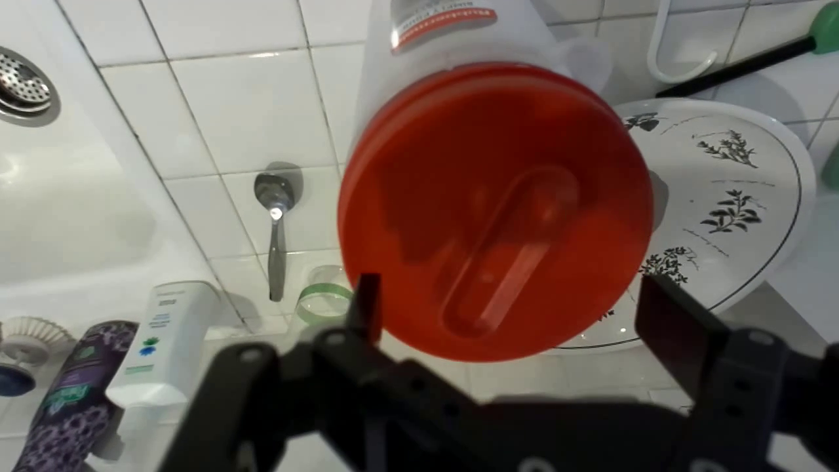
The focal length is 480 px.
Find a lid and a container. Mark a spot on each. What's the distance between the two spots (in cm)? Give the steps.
Lid: pixel (420, 229), depth ≈ 17.0 cm
Container: pixel (459, 53), depth ≈ 17.5 cm
Gap in the image plane ≈ 6.6 cm
Depth gap = 17.5 - 17.0 = 0.5 cm
Total distance = sqrt(gap in the image plane^2 + depth gap^2) = sqrt(6.6^2 + 0.5^2) = 6.6 cm
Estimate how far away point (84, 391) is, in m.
0.530
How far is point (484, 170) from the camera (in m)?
0.159
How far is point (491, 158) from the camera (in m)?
0.157
